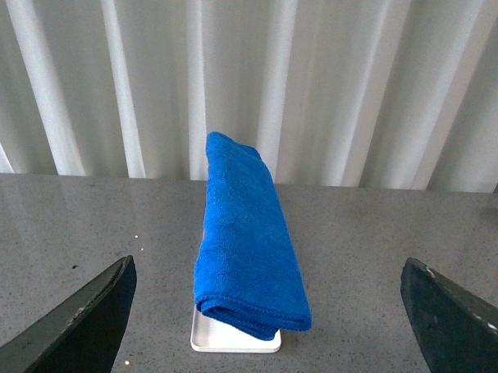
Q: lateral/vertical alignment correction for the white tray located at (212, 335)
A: Left: 3.5 cm / down: 26.3 cm.
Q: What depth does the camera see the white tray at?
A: Around 38.8 cm.
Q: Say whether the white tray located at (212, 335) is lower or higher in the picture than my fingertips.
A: Lower.
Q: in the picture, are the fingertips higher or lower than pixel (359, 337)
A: Higher.
